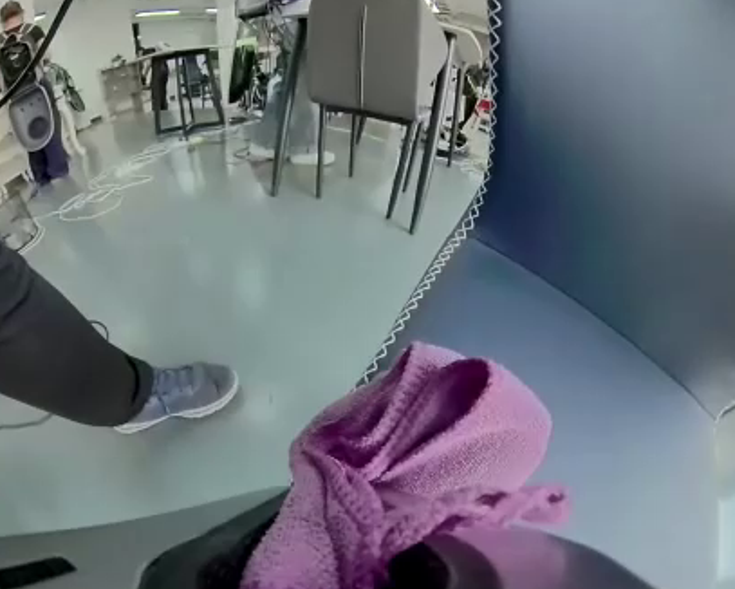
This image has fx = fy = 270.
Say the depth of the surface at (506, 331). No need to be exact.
The camera is 8 inches from the surface at (506, 331).
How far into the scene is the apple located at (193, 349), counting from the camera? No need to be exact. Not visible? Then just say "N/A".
N/A
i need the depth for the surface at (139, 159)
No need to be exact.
59 inches, roughly.
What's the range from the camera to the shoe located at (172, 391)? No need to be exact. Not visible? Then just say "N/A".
The depth is 17 inches.
